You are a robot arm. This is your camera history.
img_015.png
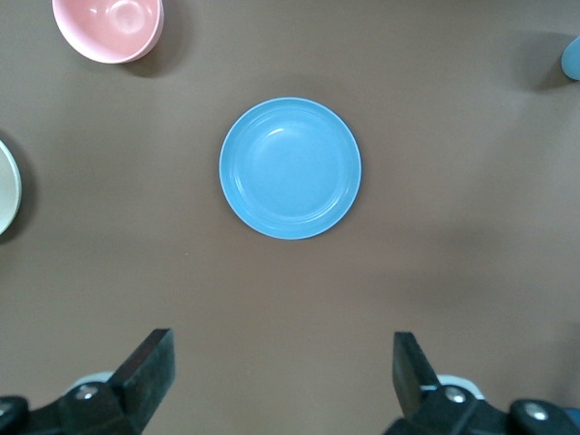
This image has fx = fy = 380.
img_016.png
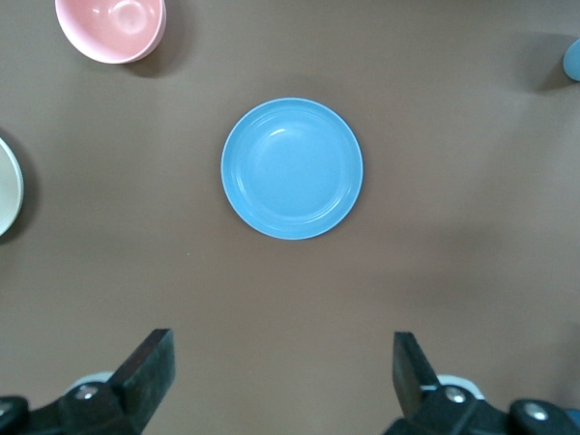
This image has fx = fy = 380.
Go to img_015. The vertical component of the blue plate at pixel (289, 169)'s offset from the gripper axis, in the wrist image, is 7 cm up.
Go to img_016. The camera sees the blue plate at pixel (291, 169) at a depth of 54 cm.
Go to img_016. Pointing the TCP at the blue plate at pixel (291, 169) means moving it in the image up.
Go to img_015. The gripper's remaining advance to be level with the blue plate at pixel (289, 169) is 39 cm.
